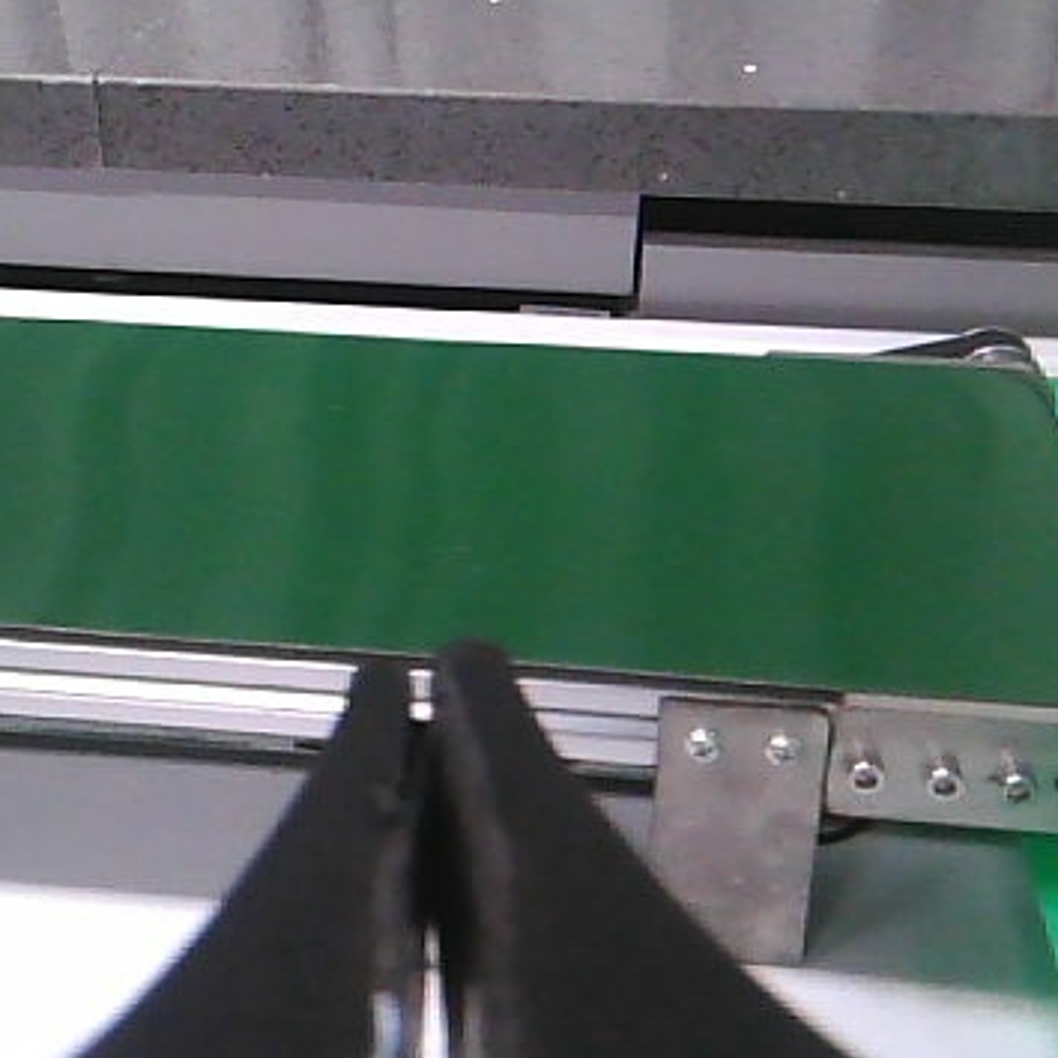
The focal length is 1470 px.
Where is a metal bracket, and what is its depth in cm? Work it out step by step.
Pixel: (739, 763)
Edge pixels: (654, 821), (814, 838)
Size in pixels = √((814 - 654)² + (838 - 821)²) = 161 px
Actual size ≈ 3.3 cm
Depth = focal length × actual size / size in pixels = 1470 × 3.3 / 161 = 30.1 cm
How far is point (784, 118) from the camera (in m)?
0.571
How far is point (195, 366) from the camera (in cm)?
42.5
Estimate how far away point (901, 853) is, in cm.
35.1
